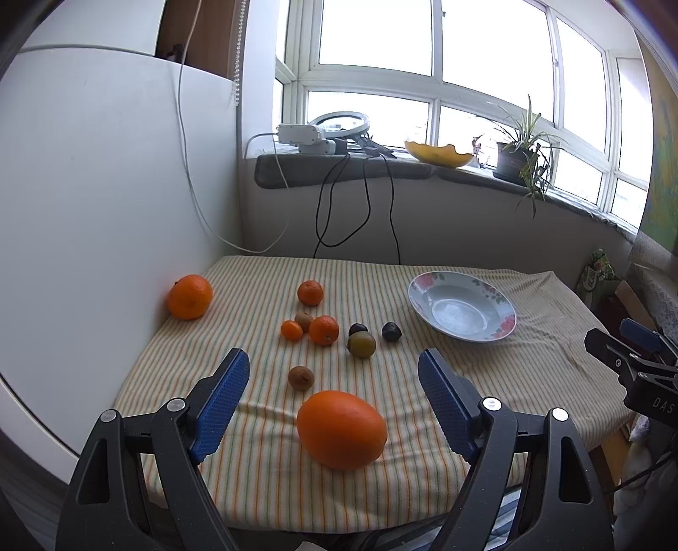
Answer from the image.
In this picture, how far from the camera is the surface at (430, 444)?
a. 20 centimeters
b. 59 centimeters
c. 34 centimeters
a
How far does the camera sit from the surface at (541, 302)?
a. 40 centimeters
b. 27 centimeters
a
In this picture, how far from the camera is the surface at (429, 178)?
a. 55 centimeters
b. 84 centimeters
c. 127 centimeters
a
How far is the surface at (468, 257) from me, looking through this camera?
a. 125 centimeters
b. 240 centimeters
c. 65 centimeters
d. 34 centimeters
c
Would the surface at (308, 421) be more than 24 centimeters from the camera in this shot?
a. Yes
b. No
b
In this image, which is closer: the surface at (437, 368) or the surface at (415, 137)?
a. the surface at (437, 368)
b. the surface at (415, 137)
a
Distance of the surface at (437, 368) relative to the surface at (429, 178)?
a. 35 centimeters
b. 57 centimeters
b
